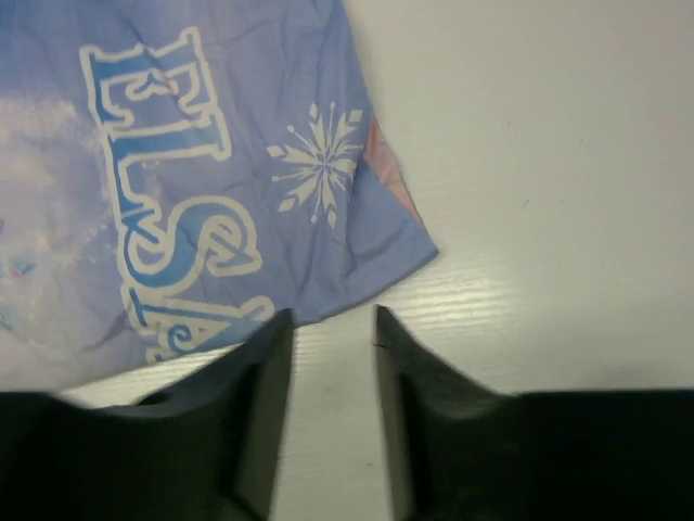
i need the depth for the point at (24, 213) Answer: Around 0.254 metres
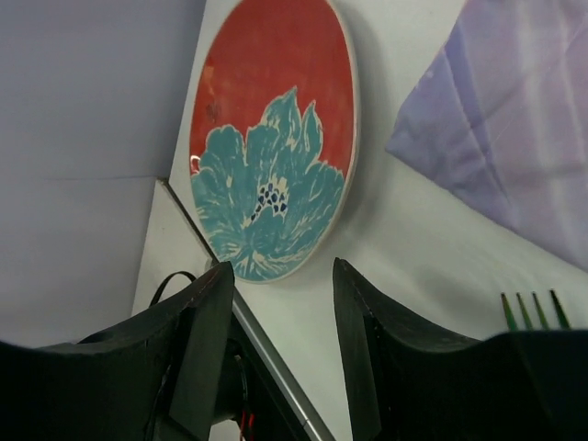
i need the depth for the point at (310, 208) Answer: Around 0.235 metres
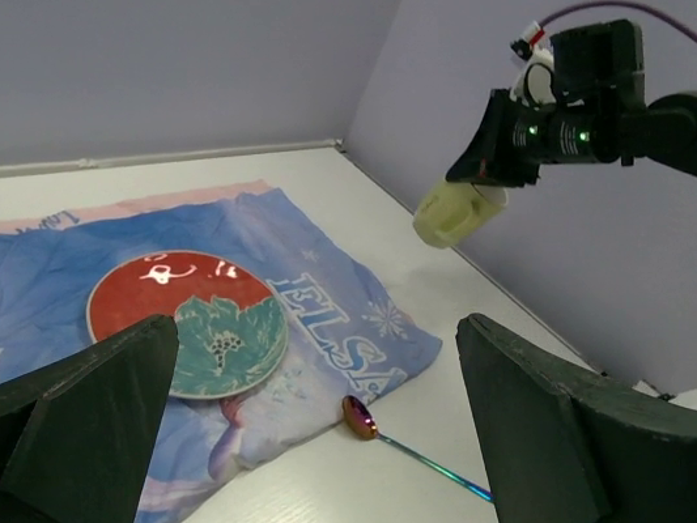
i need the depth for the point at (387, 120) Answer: Around 1.041 metres
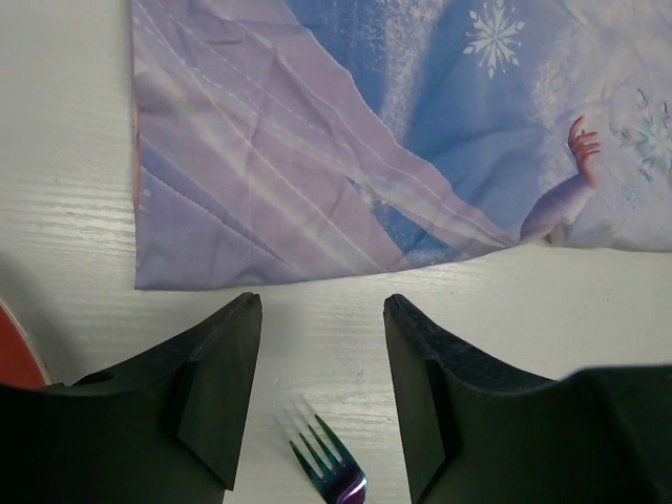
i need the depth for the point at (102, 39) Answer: Around 0.187 metres
